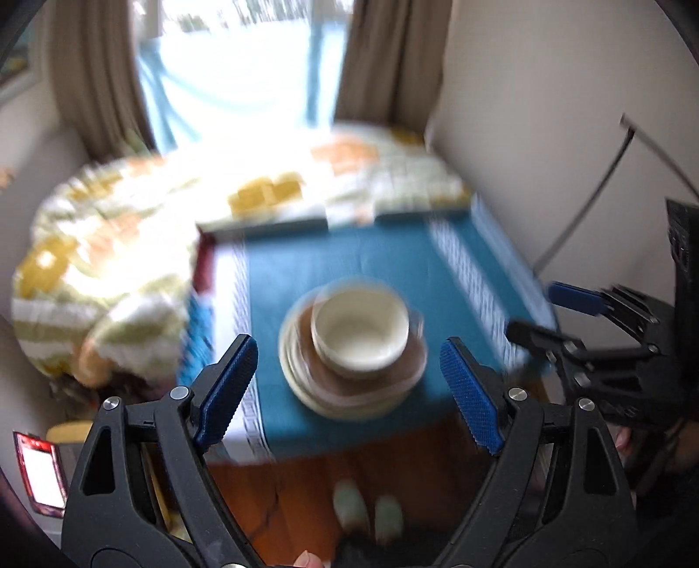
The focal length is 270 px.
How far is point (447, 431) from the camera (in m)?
0.843
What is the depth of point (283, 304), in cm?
43.5
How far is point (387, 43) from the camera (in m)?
1.042
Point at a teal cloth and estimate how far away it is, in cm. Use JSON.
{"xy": [350, 258], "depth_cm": 51.6}
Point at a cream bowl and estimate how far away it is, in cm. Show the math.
Pixel: (361, 332)
Edges: (320, 358), (402, 299)
Span in the image = sqrt((402 - 320)^2 + (358 - 299)^2) = 101 px
True span ≈ 11.9 cm
Distance = focal length * true span / span in the image = 270 * 11.9 / 101 = 31.8 cm
